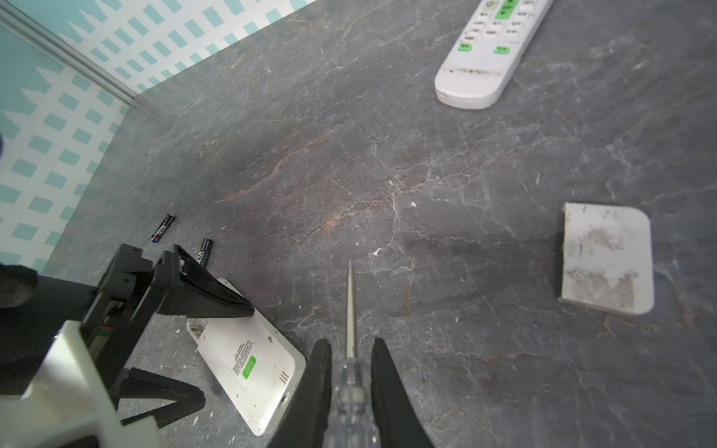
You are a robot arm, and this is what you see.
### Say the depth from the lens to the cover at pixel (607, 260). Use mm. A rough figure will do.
136 mm

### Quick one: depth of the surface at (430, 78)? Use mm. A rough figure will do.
250 mm

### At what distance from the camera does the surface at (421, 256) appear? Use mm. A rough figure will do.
190 mm

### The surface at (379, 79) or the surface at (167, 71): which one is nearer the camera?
The surface at (379, 79)

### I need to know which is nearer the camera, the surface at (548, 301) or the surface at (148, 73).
The surface at (548, 301)

